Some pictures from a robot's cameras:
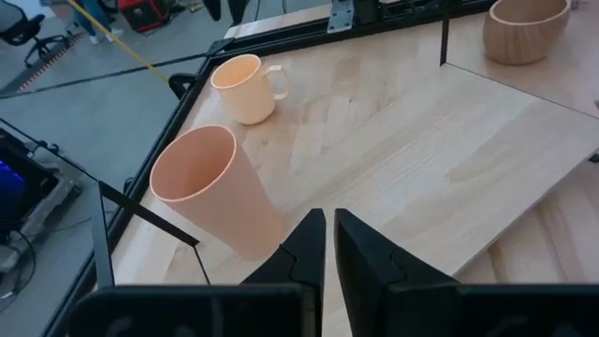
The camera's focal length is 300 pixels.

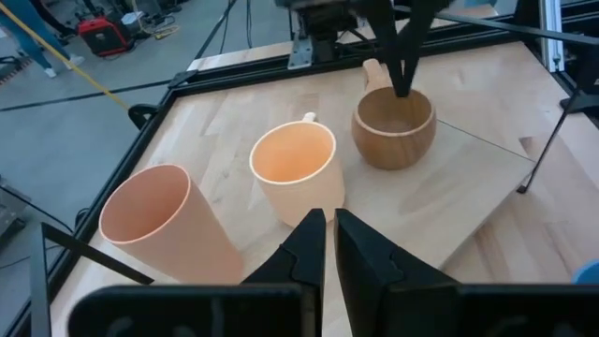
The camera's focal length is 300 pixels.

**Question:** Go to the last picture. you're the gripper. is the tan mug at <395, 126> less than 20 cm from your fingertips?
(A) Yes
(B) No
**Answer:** B

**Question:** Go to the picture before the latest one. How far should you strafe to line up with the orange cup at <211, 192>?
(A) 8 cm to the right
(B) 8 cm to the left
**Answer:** B

